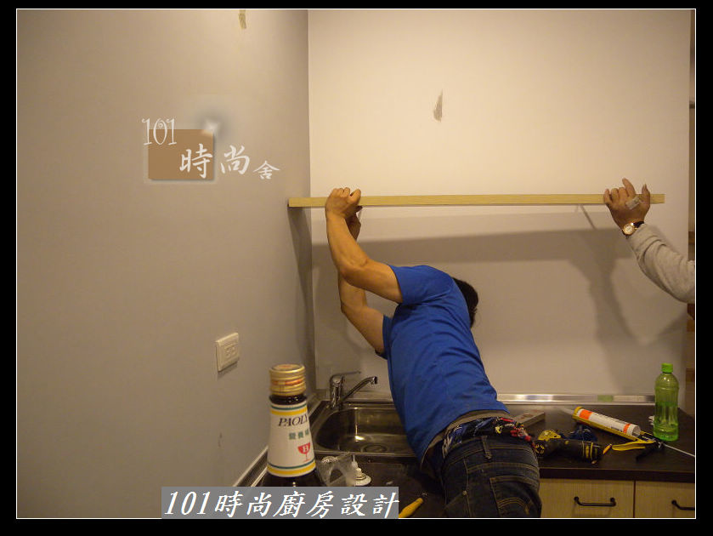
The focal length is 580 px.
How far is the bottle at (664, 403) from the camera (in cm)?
174.2
